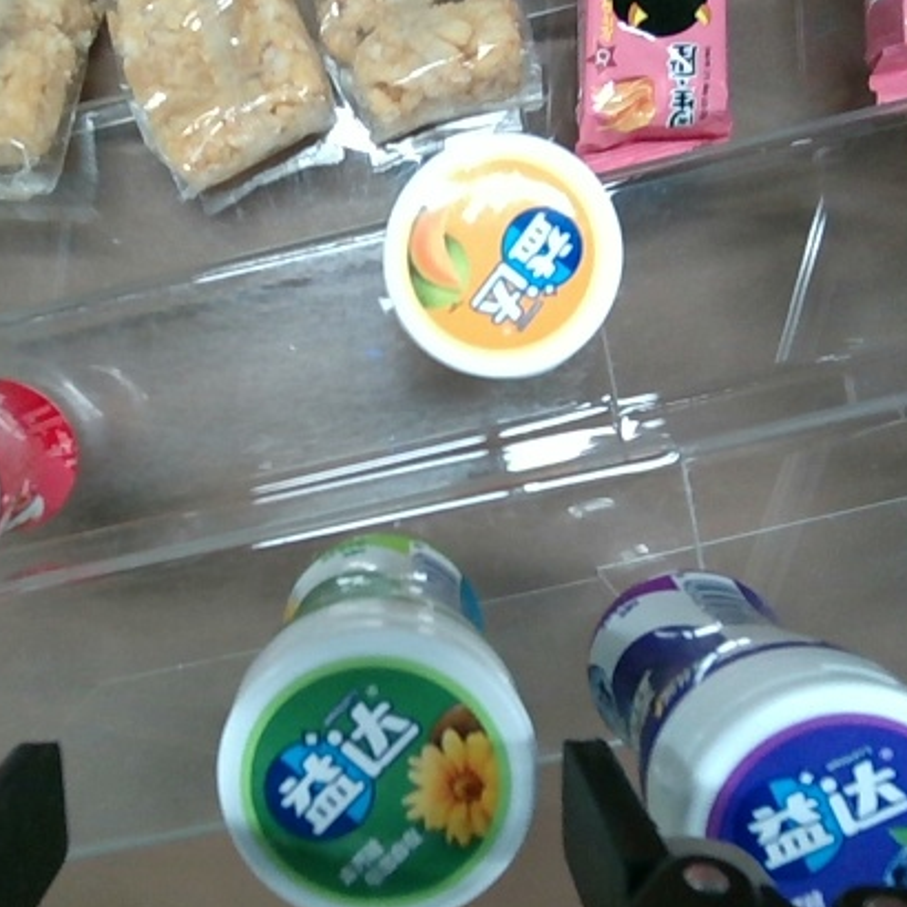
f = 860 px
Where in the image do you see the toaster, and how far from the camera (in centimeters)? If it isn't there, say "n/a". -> n/a
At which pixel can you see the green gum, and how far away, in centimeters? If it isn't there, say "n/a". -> [374, 759], 14.1cm
